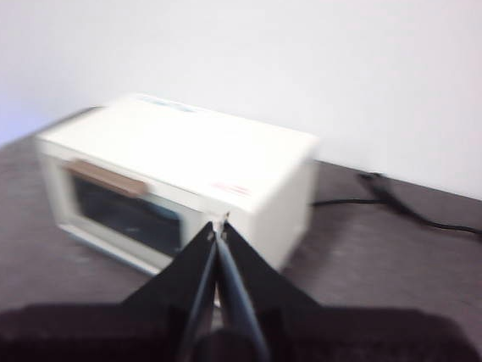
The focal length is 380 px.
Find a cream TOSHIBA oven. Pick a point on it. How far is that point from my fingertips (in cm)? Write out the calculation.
Where the fingertips would meet: pixel (217, 230), depth ≈ 13.4 cm
Cream TOSHIBA oven: pixel (144, 169), depth ≈ 46.5 cm
Forward = object depth - fingertip depth = 46.5 - 13.4 = 33.1 cm
Right of the fingertips ≈ -8.9 cm
Down from the fingertips ≈ -1.1 cm
Distance = sqrt(forward^2 + right^2 + down^2) = sqrt(33.1^2 + (-8.9)^2 + (-1.1)^2) = 34.3 cm
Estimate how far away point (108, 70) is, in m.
1.001
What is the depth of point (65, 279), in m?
0.587
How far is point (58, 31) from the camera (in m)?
1.010
